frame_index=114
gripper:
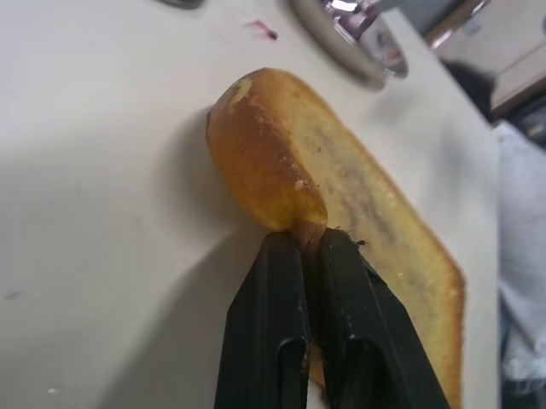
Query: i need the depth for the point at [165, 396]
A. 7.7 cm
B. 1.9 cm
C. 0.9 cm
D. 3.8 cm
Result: A
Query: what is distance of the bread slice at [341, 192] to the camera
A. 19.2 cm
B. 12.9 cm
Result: B
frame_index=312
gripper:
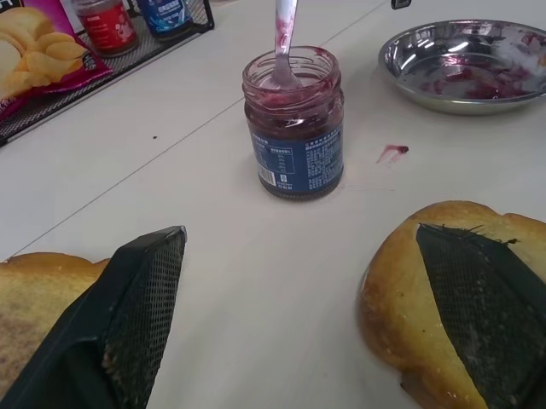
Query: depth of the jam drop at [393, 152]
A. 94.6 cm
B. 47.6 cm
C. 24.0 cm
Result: C
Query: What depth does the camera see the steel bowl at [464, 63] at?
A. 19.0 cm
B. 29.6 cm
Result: B
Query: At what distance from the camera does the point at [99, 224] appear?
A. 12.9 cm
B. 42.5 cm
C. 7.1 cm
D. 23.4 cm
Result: D
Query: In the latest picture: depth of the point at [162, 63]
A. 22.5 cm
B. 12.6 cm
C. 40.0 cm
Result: C
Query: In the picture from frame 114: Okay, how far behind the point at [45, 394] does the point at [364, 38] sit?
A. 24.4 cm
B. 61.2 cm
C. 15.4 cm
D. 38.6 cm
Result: A
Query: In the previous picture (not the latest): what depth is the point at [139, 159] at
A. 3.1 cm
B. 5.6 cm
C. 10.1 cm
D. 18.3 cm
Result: C
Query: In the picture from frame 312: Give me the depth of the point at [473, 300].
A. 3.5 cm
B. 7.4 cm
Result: B
